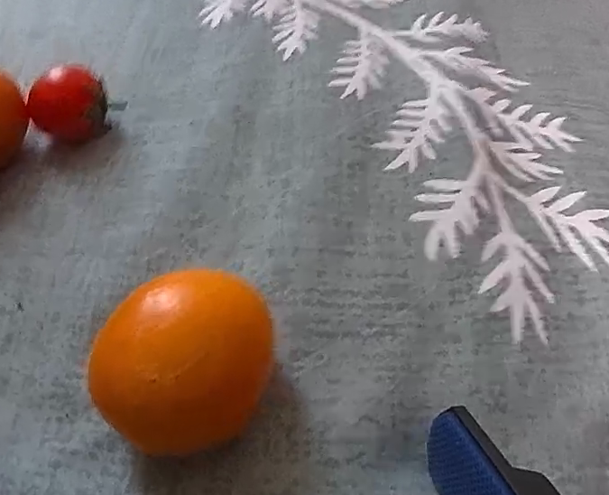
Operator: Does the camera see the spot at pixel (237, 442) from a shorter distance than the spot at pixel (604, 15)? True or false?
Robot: true
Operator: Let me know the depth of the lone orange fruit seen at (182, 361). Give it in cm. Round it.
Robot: Looks like 10 cm.
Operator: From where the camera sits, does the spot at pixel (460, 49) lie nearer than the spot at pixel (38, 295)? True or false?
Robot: false
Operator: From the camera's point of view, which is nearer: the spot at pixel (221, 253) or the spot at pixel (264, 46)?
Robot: Going with the spot at pixel (221, 253).
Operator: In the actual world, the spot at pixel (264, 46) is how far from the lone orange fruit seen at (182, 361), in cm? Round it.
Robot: About 15 cm, straight-line.
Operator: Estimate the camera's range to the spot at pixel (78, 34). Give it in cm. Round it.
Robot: Around 22 cm.
